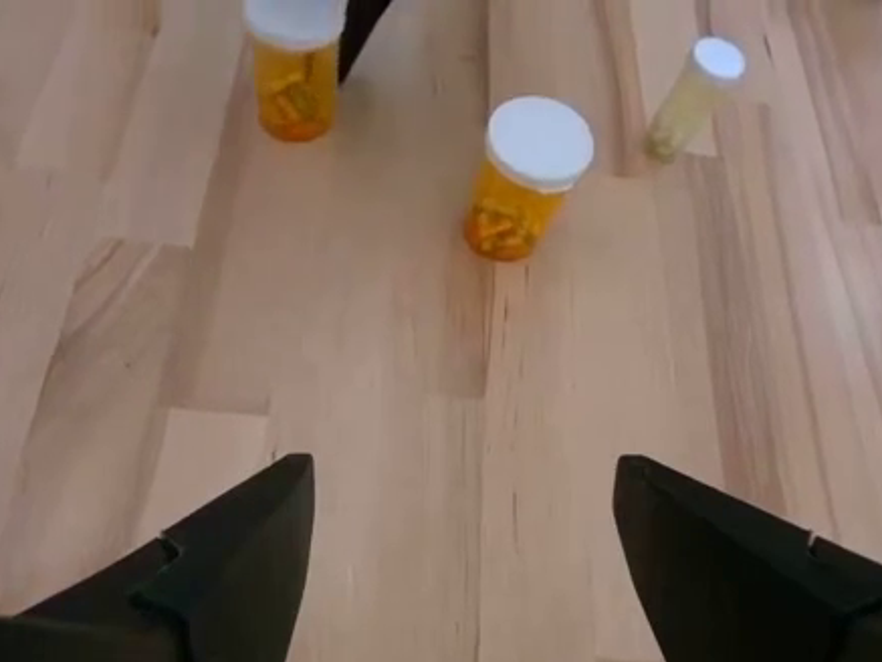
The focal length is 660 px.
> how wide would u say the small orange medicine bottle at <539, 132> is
Approx. 3.7 centimeters.
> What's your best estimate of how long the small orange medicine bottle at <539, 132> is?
Approx. 7.4 centimeters.
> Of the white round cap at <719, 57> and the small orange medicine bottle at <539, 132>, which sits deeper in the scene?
The white round cap.
